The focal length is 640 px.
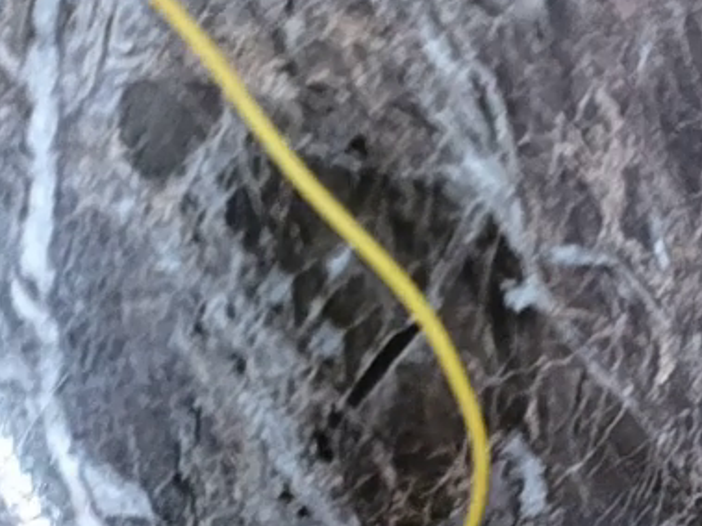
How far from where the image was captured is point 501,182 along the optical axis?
0.311 feet

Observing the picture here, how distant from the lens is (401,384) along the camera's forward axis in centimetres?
9.6

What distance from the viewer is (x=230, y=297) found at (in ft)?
0.307

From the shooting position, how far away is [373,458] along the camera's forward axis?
9.7 cm

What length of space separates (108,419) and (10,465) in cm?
2.1

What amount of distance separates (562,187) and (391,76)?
0.104 feet

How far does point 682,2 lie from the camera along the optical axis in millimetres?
94

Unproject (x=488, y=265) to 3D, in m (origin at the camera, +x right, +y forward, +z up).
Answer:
(0.021, 0.096, 0.000)

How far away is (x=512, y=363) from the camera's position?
3.82 inches

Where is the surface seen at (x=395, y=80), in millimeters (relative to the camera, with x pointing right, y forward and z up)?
(7, 93, 27)

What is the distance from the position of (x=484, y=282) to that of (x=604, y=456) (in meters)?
0.038

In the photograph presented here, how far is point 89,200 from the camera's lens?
0.298 ft

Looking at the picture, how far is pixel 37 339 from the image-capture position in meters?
0.092

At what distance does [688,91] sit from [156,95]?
87mm

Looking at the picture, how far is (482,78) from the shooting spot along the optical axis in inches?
3.67

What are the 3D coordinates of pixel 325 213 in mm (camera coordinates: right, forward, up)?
(-4, 93, 7)

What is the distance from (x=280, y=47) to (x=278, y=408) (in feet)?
0.179

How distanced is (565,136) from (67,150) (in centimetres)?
7.7
